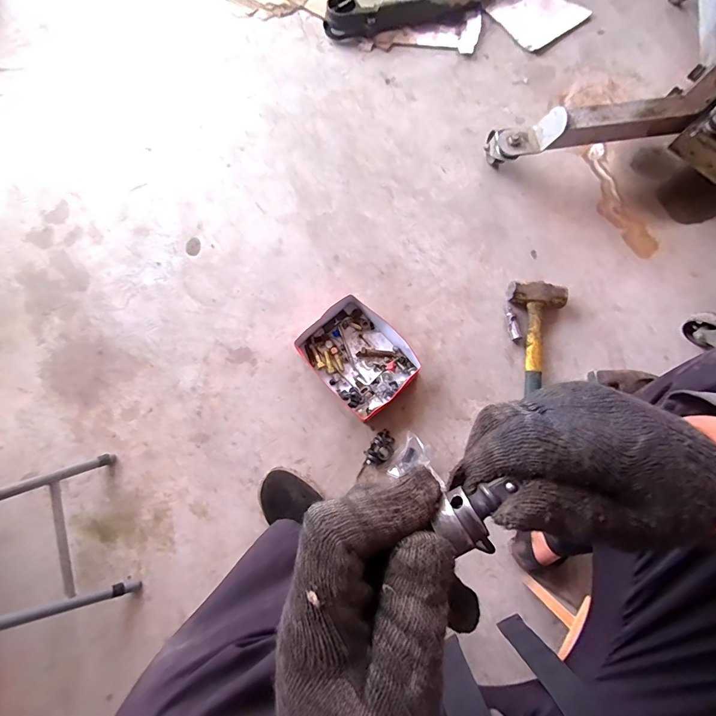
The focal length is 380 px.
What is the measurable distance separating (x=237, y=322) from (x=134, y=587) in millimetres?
515

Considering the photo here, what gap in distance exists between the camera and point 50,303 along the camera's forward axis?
81.2cm

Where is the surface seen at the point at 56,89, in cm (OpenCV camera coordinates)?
(-75.1, -66.7, 95.0)

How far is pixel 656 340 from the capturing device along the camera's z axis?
769mm

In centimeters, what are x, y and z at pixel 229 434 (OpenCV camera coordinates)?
(-24.9, 14.8, 73.8)

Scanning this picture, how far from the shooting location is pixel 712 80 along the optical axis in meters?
0.747

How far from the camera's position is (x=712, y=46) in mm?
779

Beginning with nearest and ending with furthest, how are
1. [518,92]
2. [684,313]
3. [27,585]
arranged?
1. [27,585]
2. [684,313]
3. [518,92]

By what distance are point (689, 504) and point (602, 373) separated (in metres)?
0.656

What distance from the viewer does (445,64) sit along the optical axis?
0.938 m

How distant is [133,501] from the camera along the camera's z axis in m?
0.715

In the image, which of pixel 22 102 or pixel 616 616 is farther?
pixel 22 102

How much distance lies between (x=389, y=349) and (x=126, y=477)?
0.561m

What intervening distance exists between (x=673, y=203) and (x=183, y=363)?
1.107m

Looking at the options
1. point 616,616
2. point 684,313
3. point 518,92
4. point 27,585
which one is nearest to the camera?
point 616,616

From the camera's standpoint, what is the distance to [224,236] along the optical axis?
837 millimetres

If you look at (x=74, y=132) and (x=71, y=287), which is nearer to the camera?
(x=71, y=287)

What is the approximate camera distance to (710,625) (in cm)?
31.1

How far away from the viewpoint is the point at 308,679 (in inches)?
5.53

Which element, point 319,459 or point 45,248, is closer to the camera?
point 319,459

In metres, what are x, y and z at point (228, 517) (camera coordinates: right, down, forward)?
(-0.236, 0.291, 0.699)

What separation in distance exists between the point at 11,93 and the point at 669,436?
4.760ft

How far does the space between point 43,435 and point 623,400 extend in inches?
37.05
